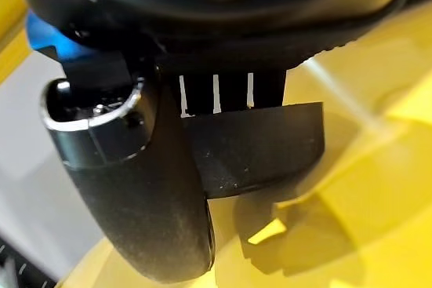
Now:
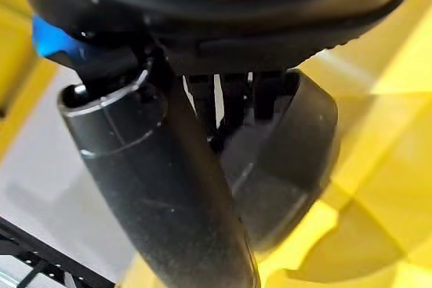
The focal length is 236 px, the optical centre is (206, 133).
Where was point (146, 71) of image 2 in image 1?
moved
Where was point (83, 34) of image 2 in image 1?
on the gripper
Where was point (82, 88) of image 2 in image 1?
on the gripper
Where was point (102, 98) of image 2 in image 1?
moved
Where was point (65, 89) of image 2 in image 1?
on the gripper
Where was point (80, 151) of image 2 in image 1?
on the gripper
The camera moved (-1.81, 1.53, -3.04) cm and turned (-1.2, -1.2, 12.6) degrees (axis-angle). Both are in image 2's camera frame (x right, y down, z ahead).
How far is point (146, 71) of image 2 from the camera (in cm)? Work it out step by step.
Match in image 1: it moved, so can't triangulate
Depth by eye: about 5.8 cm
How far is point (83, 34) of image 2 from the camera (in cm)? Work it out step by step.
Match in image 1: it moves with the camera, so can't triangulate
Depth by eye: about 5.3 cm
